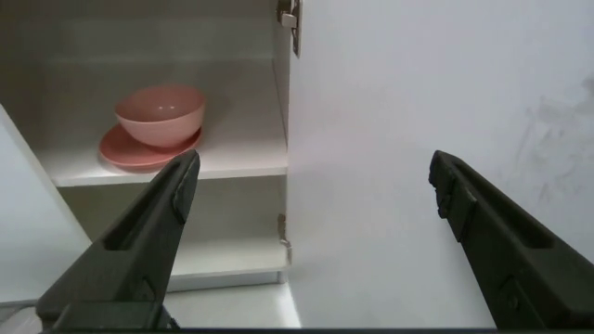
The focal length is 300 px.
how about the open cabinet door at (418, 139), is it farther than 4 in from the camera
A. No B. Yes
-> B. Yes
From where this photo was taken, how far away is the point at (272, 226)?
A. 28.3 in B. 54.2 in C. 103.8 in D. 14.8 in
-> A. 28.3 in
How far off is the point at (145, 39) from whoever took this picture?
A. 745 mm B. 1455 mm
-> A. 745 mm
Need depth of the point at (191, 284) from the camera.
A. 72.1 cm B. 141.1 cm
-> A. 72.1 cm
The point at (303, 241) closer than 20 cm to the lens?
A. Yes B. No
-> B. No
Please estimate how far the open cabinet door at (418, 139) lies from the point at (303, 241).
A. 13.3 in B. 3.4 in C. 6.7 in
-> A. 13.3 in
